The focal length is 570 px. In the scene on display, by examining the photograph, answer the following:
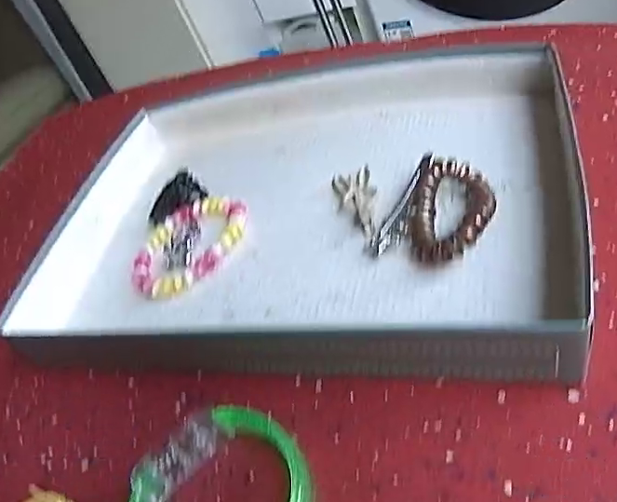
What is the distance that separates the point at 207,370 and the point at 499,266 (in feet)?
0.44

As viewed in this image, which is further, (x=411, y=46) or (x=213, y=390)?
(x=411, y=46)

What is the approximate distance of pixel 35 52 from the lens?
1.27 meters

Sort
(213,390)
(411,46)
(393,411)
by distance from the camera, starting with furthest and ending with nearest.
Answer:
(411,46) > (213,390) > (393,411)

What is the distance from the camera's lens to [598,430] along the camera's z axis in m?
0.17

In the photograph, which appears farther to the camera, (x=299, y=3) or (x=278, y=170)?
(x=299, y=3)

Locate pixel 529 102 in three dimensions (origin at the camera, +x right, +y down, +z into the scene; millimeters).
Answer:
(130, -94, 319)

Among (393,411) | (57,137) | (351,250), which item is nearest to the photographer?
(393,411)

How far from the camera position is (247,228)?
313mm

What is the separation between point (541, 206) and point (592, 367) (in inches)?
3.50

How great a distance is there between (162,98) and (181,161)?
0.482ft

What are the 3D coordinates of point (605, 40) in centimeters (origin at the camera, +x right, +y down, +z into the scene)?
(20.8, -16.3, 35.6)

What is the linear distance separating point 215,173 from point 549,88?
0.21 meters

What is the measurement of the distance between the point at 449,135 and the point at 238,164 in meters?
0.13

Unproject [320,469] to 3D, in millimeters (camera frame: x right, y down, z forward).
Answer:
(4, 80, 200)

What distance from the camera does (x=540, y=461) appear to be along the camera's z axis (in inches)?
6.88

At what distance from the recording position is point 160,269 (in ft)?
1.03

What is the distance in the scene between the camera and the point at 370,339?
0.20m

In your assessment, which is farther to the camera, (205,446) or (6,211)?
(6,211)

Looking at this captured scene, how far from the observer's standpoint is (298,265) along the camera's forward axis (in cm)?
27.7

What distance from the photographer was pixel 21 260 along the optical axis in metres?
0.40

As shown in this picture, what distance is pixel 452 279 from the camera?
0.24 m

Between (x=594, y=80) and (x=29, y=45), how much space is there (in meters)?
1.36
